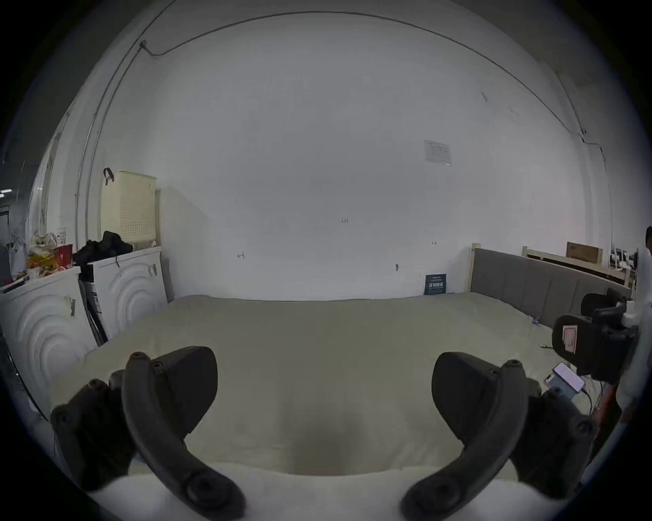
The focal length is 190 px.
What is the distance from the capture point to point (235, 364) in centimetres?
51.3

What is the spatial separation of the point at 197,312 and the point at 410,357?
39.99 inches

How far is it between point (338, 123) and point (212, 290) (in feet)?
4.50

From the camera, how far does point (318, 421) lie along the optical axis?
333 millimetres

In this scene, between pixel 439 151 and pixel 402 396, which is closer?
pixel 402 396

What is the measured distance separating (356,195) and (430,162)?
583 mm

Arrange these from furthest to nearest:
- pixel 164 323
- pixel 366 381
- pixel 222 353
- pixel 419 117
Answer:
pixel 419 117 → pixel 164 323 → pixel 222 353 → pixel 366 381

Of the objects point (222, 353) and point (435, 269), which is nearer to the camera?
point (222, 353)

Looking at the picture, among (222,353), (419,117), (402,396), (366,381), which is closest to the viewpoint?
(402,396)

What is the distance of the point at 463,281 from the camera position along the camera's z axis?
1.19 m

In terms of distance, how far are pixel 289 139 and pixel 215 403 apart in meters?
1.30

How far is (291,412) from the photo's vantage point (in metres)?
0.35

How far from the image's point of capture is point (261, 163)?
1047 mm

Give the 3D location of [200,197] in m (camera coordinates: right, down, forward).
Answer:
(-0.838, -0.422, 1.066)

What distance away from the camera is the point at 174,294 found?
1168 mm

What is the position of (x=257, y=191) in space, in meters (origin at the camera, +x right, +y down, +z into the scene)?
(-0.416, -0.421, 1.075)

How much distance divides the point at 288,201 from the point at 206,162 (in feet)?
2.17

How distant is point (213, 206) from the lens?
1080mm

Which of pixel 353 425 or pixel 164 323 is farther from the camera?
pixel 164 323

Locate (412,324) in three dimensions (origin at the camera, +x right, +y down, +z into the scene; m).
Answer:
(0.388, 0.286, 0.773)

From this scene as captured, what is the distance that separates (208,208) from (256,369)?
104.4 cm

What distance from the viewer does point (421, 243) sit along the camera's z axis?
1147 millimetres

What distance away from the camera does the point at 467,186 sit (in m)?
1.09
